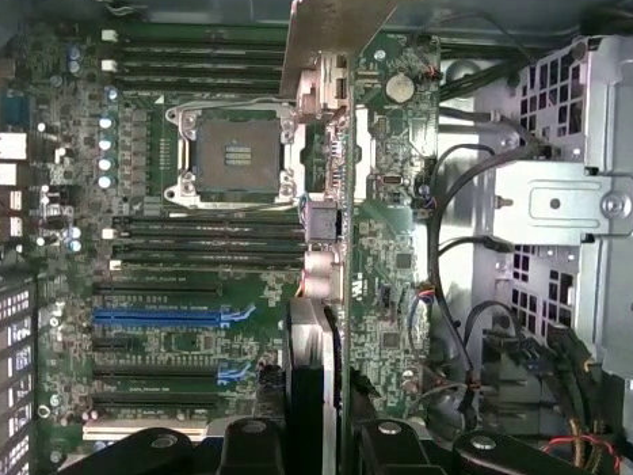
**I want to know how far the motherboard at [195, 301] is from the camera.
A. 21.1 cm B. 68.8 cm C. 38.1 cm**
C

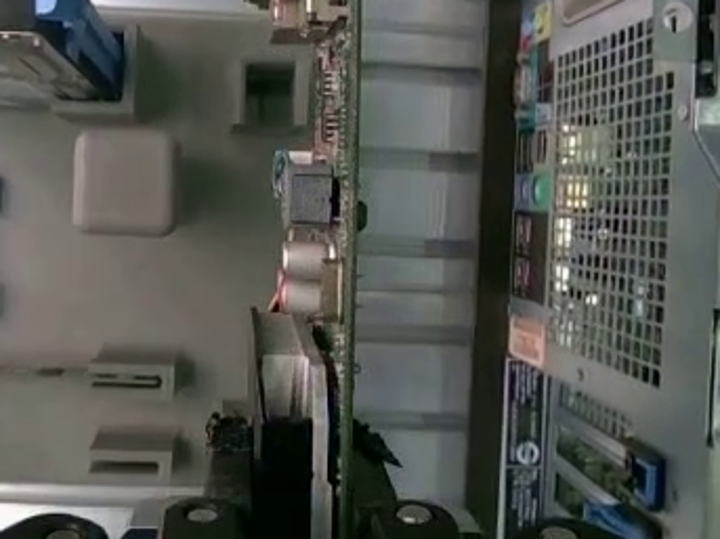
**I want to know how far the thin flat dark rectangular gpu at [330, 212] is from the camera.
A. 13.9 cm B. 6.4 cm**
A

